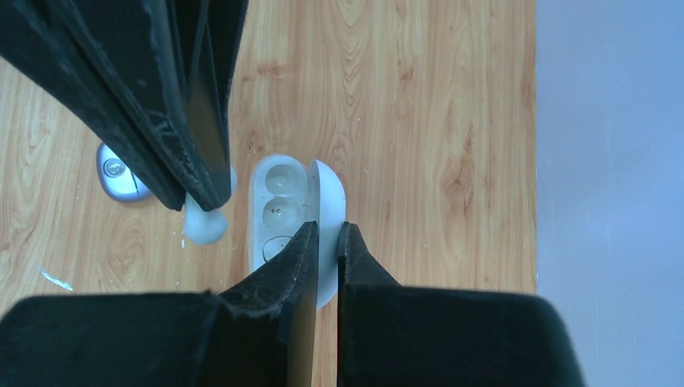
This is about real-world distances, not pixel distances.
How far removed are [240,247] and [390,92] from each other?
26.8 centimetres

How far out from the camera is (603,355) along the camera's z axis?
1.412ft

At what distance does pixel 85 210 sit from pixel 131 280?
3.07 inches

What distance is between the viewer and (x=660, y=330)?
38.2 centimetres

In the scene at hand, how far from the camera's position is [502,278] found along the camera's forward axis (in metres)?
0.49

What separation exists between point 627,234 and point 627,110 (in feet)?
0.51

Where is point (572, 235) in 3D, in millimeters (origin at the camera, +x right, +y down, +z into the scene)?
(328, 62, 481)

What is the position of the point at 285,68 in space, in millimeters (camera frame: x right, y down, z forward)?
(-61, -142, 399)

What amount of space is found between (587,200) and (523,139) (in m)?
0.12

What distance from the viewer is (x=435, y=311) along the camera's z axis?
0.03 meters

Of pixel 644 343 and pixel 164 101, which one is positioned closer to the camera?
pixel 164 101

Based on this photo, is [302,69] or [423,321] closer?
[423,321]

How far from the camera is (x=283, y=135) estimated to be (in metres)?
0.39

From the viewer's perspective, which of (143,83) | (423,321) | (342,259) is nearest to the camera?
(423,321)

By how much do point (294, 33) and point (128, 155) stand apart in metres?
0.37

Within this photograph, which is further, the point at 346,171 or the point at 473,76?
the point at 473,76

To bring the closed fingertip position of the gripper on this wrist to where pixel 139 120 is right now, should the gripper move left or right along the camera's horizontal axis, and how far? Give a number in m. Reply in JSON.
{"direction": "left", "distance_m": 0.034}

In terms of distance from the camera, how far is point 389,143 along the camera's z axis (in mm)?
443

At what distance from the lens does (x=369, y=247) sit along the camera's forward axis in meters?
0.42

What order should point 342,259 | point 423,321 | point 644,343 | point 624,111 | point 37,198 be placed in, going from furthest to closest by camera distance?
point 624,111 → point 644,343 → point 37,198 → point 342,259 → point 423,321

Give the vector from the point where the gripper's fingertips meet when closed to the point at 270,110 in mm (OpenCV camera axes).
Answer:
(-70, -108, 239)

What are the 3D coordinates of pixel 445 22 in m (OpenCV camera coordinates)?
(0.154, -0.243, 0.494)

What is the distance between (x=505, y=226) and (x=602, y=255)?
12.0cm

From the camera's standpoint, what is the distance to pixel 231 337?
43 millimetres

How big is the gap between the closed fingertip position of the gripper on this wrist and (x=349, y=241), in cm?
3.5

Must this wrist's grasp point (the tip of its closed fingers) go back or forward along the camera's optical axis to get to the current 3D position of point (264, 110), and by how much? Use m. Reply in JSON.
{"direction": "forward", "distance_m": 0.236}

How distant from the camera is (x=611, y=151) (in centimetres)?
44.6
